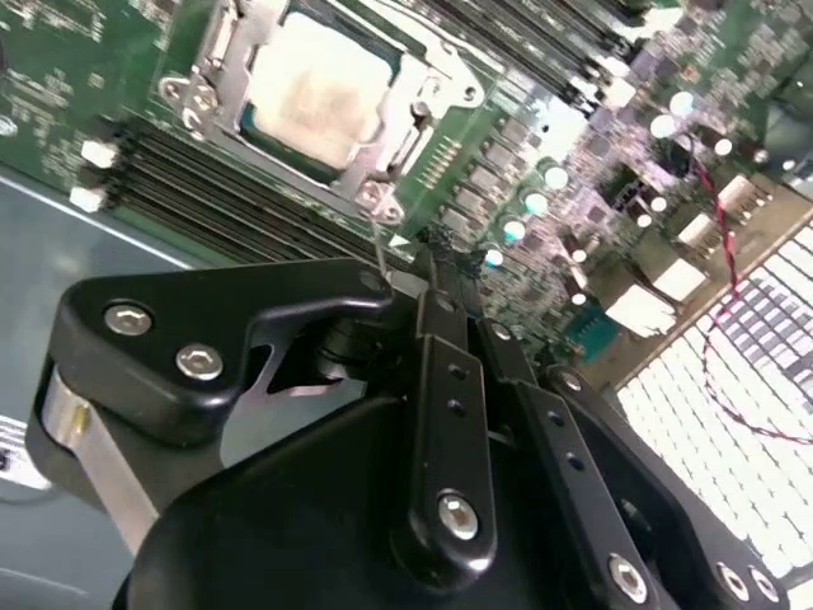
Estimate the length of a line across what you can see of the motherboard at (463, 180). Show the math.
Actual span ≈ 28.9 cm
Edges: (38, 180), (800, 180)
Span in pixels = 800 - 38 = 762 px
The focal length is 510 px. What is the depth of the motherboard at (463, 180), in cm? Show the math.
Distance = focal length · actual span / span in pixels = 510 · 28.9 / 762 = 19.3 cm
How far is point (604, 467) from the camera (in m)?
0.100
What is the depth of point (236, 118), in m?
0.183
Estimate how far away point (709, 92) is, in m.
0.182
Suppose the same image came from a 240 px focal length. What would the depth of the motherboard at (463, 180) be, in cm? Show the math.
Distance = focal length · actual span / span in pixels = 240 · 28.9 / 762 = 9.1 cm
